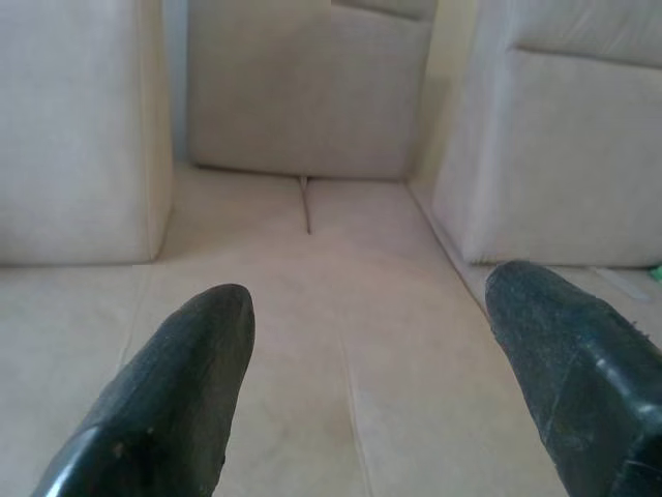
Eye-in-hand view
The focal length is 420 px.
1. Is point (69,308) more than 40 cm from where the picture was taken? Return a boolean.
True
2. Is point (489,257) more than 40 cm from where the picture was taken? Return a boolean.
True
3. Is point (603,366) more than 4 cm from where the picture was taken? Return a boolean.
True
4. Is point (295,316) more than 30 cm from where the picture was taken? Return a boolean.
True
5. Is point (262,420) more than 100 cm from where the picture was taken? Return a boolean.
False
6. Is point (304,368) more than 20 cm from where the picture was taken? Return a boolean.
True
